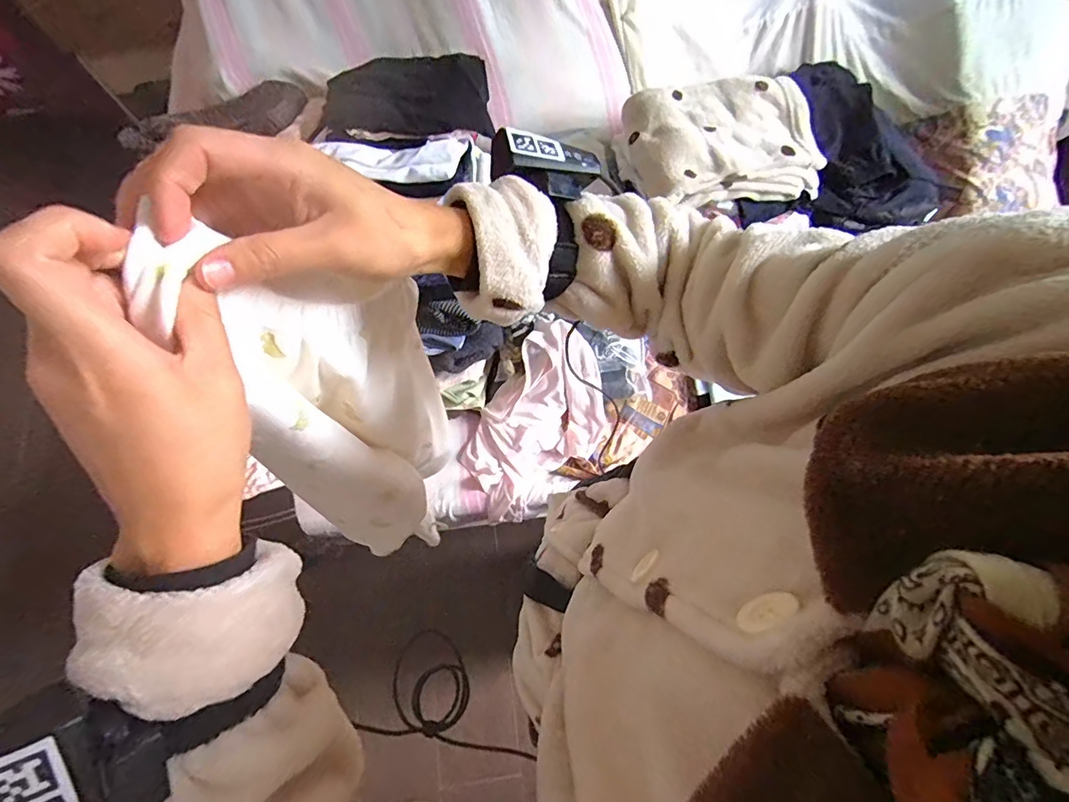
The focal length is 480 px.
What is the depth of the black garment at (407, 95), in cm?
85.0
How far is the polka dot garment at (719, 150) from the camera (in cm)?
89.6
